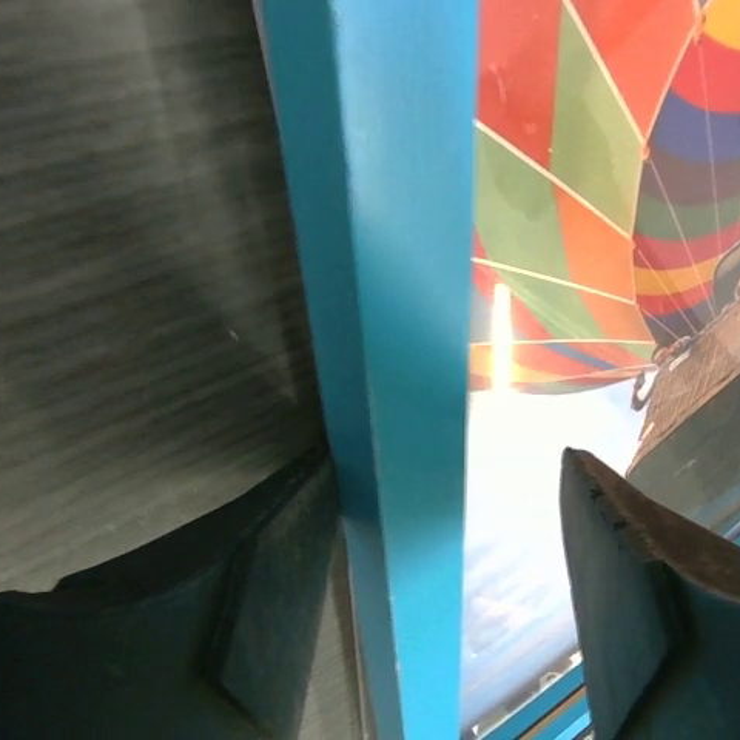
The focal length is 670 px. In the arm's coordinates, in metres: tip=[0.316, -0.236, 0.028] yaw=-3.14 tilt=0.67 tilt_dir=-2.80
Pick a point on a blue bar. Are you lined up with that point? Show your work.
Blue bar: pixel (369, 57)
Where the gripper would land if lowered straight down: (446, 454)
Error right in the image ≈ -0.018 m
Error up in the image ≈ 0.086 m
Image right, in the arm's axes = (cos(yaw), sin(yaw)) = (cos(-3.14), sin(-3.14)) = (-1.000, -0.002)
Image up, in the arm's axes = (-sin(yaw), cos(yaw)) = (0.002, -1.000)
Move = error right · image right + error up · image up = -0.018 · (-1.000, -0.002) + 0.086 · (0.002, -1.000) = (0.018, -0.086) m
Goal = tip + move = (0.316, -0.236) + (0.018, -0.086) = (0.334, -0.322) m
Length of the move = √(0.018² + (-0.086)²) = 0.088 m
Lined up (within 0.02 m)? 0.088 ≥ 0.02, so no
